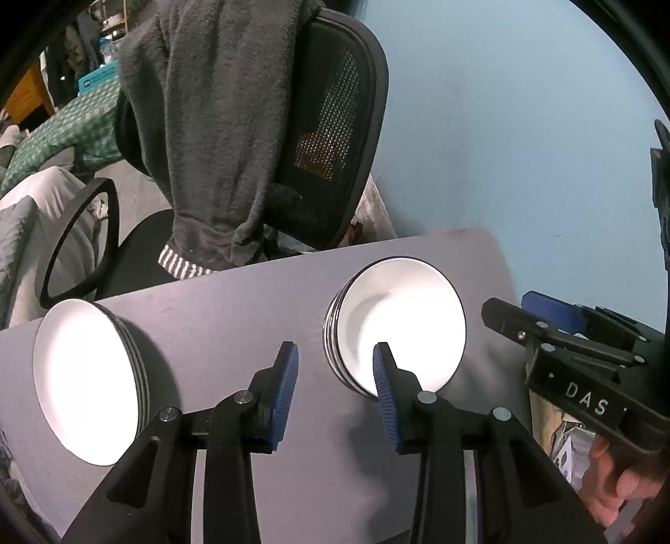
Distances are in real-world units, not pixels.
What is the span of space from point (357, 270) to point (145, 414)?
0.262 meters

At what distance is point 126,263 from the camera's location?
40.2cm

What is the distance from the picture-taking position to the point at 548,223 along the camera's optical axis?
246mm

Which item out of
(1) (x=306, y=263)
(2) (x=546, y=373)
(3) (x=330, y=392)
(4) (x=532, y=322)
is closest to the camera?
(2) (x=546, y=373)

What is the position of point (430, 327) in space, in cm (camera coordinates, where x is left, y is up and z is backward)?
(-8.3, -3.9, -20.8)

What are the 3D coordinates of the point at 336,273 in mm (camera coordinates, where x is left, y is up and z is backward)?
(-2, 10, -271)

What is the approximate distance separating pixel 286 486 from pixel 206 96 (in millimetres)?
450

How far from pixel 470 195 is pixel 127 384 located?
1.719ft

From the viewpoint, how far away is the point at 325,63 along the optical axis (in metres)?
0.192

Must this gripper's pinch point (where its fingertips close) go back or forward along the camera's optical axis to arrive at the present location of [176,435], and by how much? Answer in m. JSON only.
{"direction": "back", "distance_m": 0.075}

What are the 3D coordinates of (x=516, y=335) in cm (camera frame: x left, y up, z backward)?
(-9.5, -2.8, -10.7)

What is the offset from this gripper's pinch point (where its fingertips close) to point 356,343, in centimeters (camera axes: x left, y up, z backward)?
(-1.9, -1.9, -9.2)

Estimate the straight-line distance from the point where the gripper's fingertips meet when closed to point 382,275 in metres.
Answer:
0.095

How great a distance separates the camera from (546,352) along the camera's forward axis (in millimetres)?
72

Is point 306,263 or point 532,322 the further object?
point 306,263

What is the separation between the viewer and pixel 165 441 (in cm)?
5.1

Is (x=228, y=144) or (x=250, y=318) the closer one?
(x=250, y=318)

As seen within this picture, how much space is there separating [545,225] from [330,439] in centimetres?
37.1

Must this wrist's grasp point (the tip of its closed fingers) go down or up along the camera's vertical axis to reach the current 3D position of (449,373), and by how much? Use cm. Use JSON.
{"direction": "down", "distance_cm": 3.8}

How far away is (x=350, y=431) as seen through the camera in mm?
229

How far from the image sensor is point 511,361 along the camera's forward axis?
294mm

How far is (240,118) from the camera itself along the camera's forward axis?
0.250 meters

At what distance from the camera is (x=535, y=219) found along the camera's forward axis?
265 mm

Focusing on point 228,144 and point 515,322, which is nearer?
point 515,322

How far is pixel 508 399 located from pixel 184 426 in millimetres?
389

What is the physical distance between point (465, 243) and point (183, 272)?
1.573 ft

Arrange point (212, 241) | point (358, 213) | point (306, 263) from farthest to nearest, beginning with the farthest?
point (358, 213)
point (212, 241)
point (306, 263)
